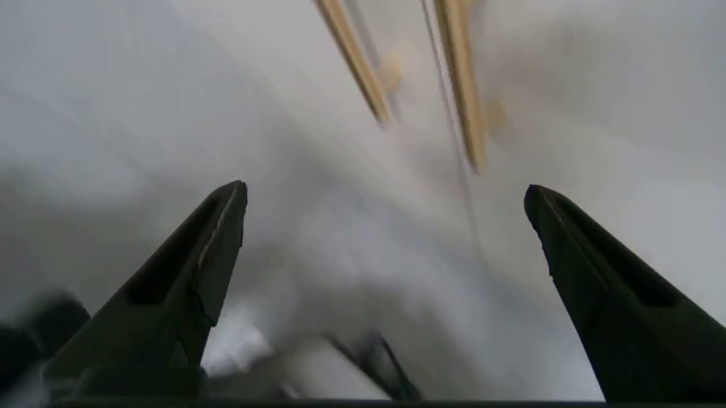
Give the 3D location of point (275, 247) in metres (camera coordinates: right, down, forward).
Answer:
(-0.208, 0.110, 0.908)

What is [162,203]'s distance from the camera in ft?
2.10

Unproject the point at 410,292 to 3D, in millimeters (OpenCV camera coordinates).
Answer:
(104, 190, 780)

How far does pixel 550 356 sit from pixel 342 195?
0.55 meters

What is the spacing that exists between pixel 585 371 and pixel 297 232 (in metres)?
0.65

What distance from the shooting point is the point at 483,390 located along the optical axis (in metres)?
0.67

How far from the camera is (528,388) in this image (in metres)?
0.65

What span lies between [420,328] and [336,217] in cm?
32.4

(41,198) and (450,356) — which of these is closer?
(41,198)

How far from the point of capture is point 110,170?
21.78 inches

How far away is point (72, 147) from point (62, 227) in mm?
133

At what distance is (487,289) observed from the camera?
28.69 inches

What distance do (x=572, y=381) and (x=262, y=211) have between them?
0.67 meters

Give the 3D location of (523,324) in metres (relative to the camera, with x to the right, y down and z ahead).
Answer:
(0.300, 0.226, 0.683)

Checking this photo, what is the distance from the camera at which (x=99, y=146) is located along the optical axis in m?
0.52

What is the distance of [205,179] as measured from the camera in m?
0.67

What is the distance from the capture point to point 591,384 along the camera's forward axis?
623 mm

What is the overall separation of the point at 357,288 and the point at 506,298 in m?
0.31

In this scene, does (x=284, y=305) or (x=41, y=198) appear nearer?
(x=41, y=198)

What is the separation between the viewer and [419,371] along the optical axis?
71.9 cm
